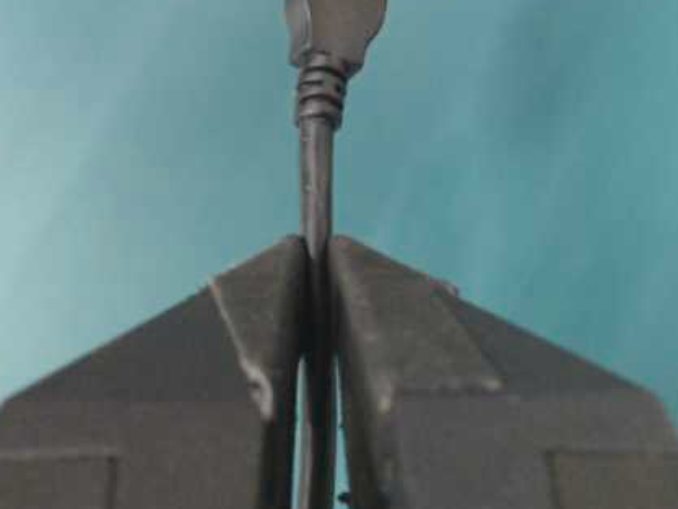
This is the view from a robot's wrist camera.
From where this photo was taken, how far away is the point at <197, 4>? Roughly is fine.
about 0.24 m
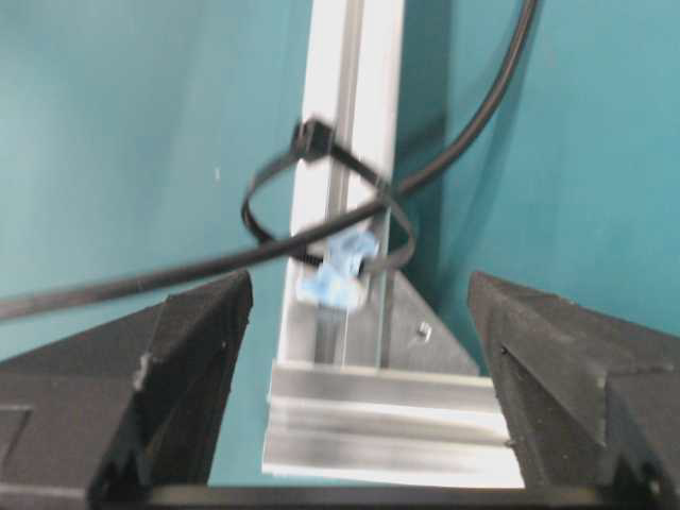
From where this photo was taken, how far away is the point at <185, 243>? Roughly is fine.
about 0.24 m
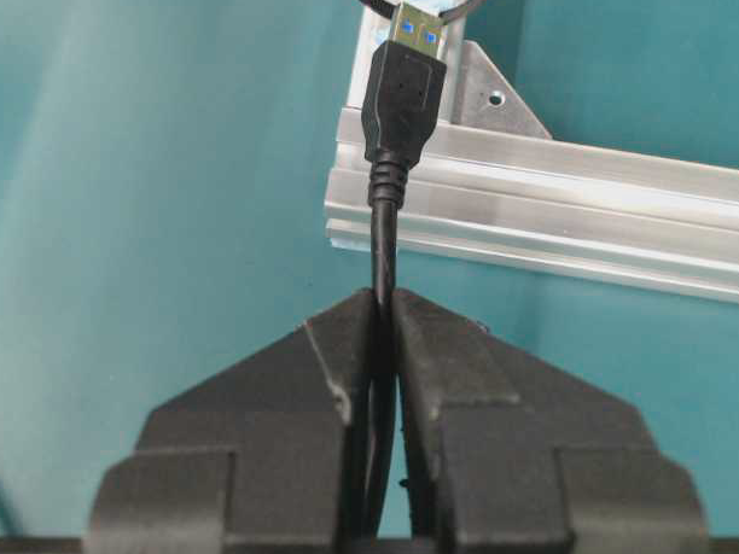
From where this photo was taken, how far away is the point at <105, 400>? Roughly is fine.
about 0.23 m
